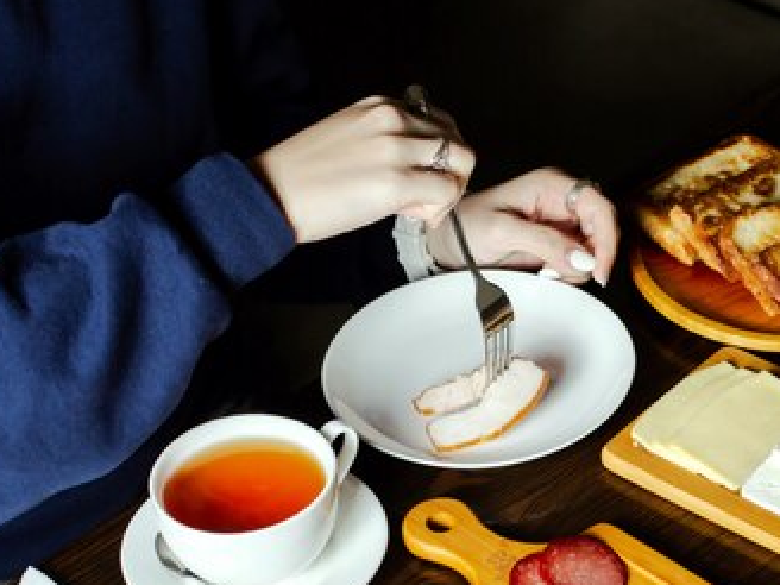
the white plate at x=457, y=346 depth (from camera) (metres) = 1.49
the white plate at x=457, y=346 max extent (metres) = 0.20
